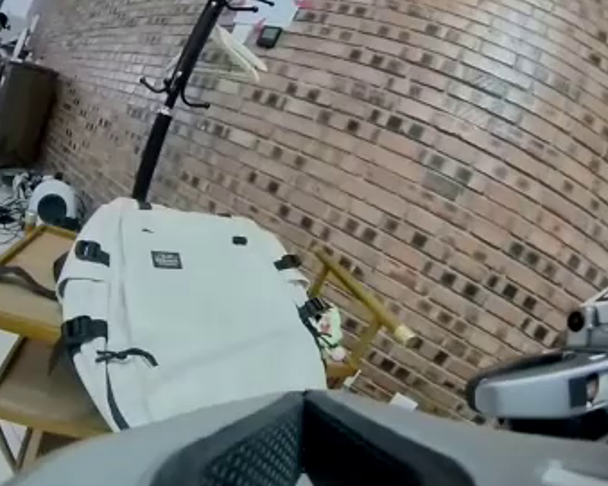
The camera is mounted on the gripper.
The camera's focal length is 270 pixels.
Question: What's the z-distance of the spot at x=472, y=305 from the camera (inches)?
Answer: 29.8 in

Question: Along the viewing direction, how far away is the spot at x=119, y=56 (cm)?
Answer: 135.7 cm

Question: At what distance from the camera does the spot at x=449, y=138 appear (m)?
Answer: 0.759 m

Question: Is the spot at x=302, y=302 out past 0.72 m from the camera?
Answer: nope

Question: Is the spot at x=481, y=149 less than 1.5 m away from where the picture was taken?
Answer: yep

